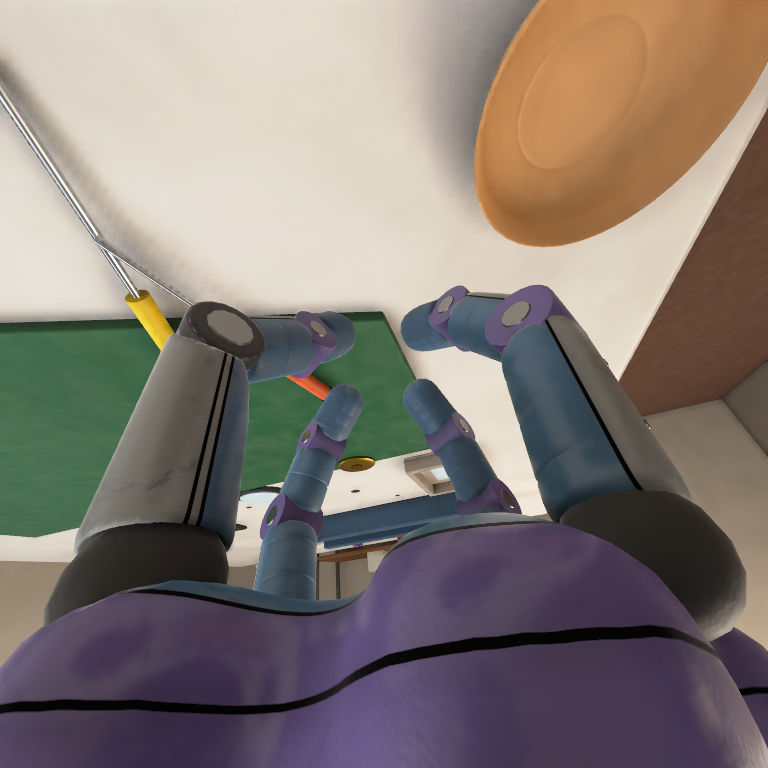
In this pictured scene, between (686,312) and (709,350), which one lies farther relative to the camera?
(709,350)

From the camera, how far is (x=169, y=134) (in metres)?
0.237

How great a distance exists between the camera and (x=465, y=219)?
32.0cm

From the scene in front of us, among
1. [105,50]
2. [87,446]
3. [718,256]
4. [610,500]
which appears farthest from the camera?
[718,256]

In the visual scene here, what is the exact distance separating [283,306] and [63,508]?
95.2 centimetres

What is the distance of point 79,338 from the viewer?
36.8 centimetres

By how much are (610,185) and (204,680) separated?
39.5 centimetres

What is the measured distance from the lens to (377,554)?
2.497 m

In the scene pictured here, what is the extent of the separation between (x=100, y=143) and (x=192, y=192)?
0.200 feet

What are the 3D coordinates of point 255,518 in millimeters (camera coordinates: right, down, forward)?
(-512, 536, 1272)

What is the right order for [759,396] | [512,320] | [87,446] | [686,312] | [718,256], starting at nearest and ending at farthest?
[512,320] → [87,446] → [718,256] → [686,312] → [759,396]

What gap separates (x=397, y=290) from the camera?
1.265 feet

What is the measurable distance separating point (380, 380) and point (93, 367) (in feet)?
1.252

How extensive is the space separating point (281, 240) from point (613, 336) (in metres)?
0.517

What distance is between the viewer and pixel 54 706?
1.19 inches

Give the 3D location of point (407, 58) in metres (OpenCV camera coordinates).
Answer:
(0.016, -0.222, 0.218)

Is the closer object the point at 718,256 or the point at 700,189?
the point at 700,189

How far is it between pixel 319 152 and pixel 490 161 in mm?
139

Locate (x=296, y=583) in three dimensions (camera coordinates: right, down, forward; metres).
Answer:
(-0.033, 0.075, 0.120)

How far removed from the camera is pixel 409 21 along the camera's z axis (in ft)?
0.668

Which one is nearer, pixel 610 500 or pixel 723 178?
pixel 610 500

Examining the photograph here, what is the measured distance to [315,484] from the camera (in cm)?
15.6

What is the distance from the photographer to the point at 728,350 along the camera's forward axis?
2019 mm
